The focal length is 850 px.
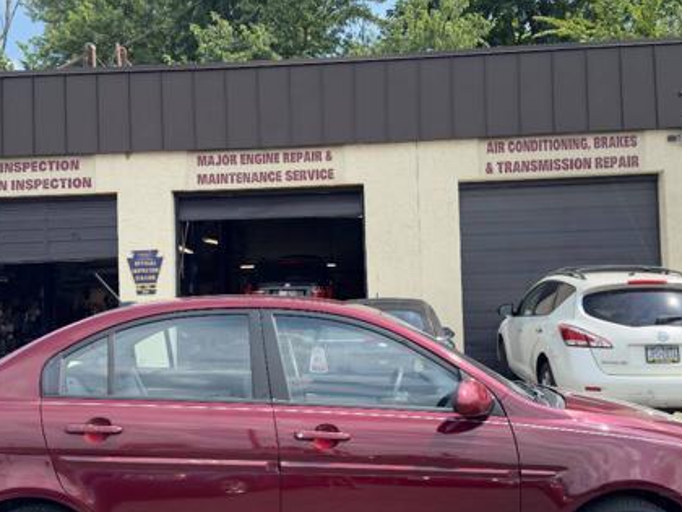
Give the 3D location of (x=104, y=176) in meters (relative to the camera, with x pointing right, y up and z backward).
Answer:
(-3.59, 1.21, -12.92)

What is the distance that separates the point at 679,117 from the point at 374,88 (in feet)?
14.7

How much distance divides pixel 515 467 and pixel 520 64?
970 centimetres

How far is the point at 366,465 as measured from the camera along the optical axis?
12.9 ft

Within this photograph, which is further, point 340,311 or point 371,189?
point 371,189

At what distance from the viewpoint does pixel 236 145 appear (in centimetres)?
1284

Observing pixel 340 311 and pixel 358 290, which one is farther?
pixel 358 290

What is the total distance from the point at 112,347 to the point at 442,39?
75.5ft

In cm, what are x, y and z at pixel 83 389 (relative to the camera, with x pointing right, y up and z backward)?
(-125, -65, -411)

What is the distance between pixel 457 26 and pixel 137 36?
11.2 meters

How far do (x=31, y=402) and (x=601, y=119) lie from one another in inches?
413

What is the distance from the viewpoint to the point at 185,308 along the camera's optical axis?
4277mm

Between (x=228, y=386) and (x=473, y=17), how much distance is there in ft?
84.4

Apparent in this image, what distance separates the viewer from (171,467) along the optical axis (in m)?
3.93

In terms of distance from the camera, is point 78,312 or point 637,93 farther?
point 78,312

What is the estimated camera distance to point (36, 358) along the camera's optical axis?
4.16 metres

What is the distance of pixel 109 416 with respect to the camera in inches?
157

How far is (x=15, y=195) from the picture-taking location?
42.7 ft

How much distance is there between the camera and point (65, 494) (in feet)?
12.8

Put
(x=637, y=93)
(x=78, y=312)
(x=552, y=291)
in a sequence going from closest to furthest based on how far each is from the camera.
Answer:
(x=552, y=291) → (x=637, y=93) → (x=78, y=312)

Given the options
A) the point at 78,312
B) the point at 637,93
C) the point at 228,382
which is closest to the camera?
the point at 228,382

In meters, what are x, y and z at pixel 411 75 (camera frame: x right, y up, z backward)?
(1.05, 2.69, -12.80)

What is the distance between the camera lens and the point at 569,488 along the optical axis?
3.96m
